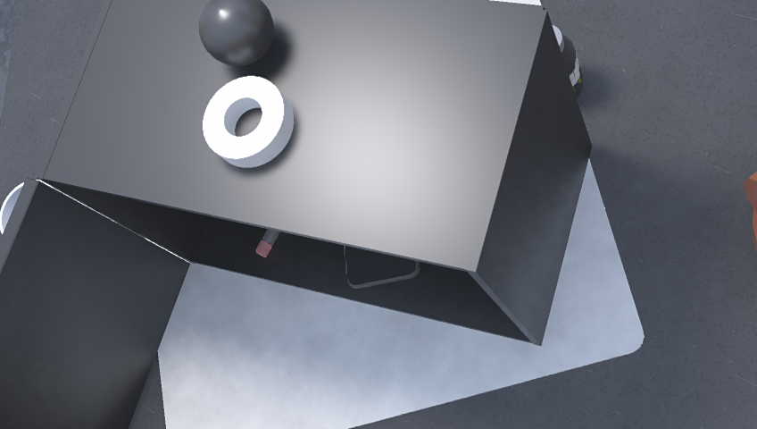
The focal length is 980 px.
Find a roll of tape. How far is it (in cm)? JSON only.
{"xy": [262, 136], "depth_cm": 71.8}
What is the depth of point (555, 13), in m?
0.98
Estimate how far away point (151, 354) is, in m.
0.99
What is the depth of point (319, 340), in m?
0.95
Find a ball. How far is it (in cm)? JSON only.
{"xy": [236, 30], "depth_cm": 71.8}
